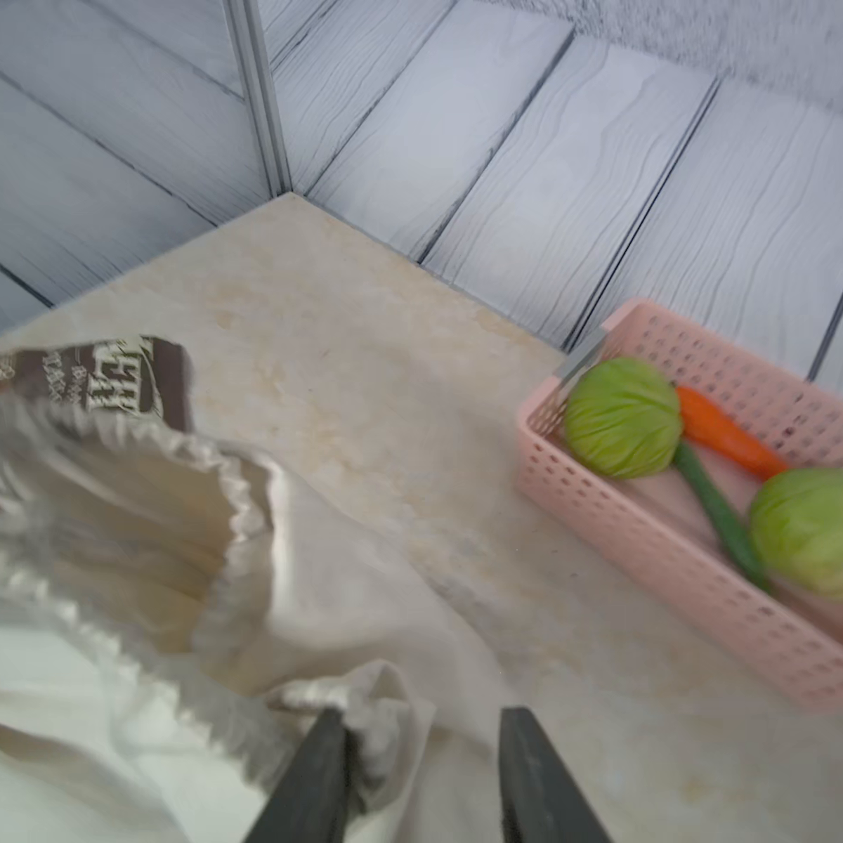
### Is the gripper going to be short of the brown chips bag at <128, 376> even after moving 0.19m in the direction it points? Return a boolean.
true

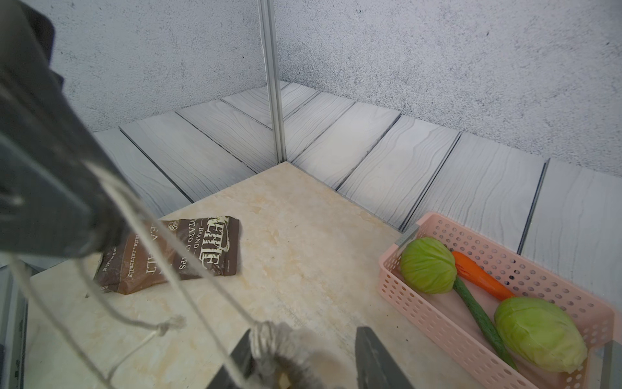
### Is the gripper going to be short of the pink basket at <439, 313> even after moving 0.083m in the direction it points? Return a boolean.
true

